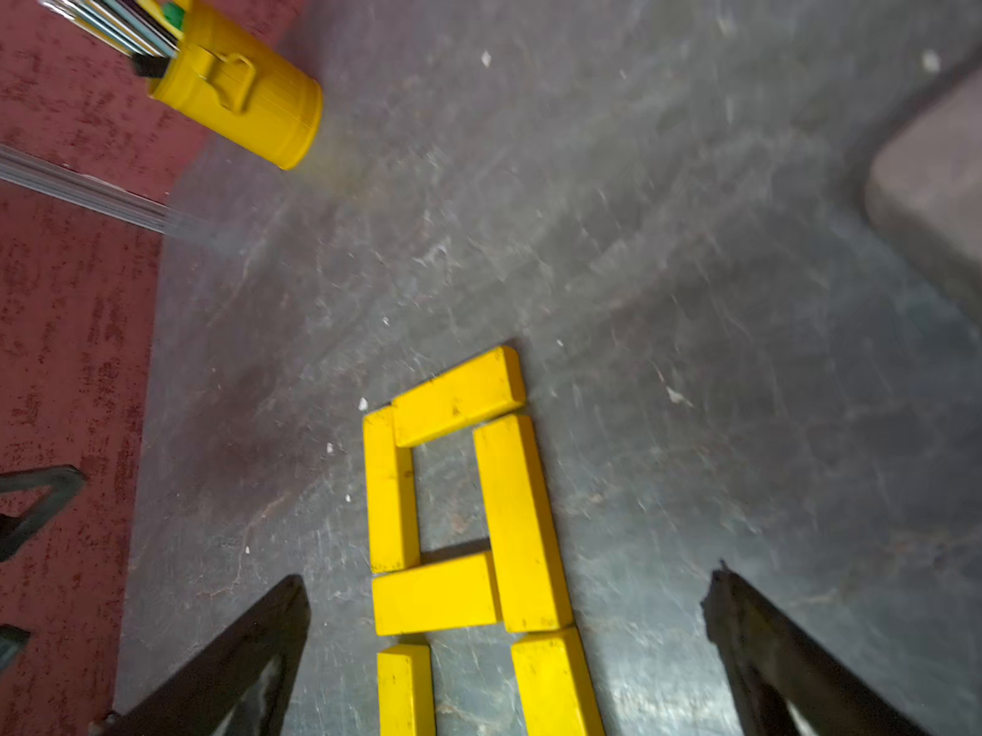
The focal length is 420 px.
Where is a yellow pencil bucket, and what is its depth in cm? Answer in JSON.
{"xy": [228, 84], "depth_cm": 36.2}
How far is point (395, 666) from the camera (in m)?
0.230
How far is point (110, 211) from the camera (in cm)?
71.4
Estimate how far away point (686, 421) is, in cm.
17.8
